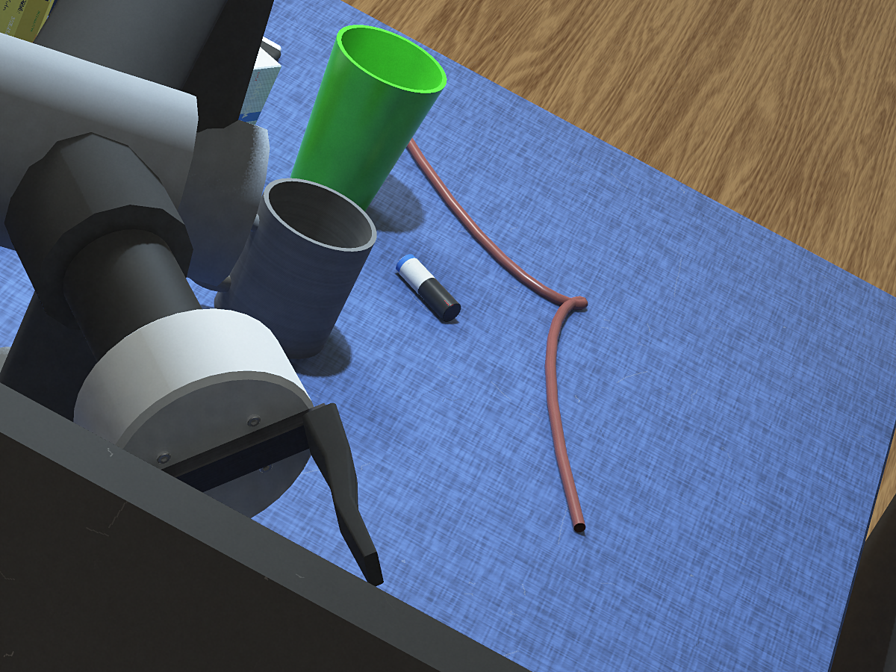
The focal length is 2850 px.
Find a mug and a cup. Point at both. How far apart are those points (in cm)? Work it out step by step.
Mug: at (299, 263), depth ≈ 159.3 cm
Cup: at (366, 110), depth ≈ 173.5 cm
Gap in the image plane ≈ 10.2 cm
Depth gap = 173.5 - 159.3 = 14.2 cm
Straight-line distance = √(gap in the image plane² + depth gap²) = √(10.2² + 14.2²) = 17.5 cm
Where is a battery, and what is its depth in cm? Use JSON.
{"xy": [428, 287], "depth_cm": 174.0}
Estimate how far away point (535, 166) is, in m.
1.968
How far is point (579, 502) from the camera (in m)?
1.622
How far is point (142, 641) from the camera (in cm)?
74.7
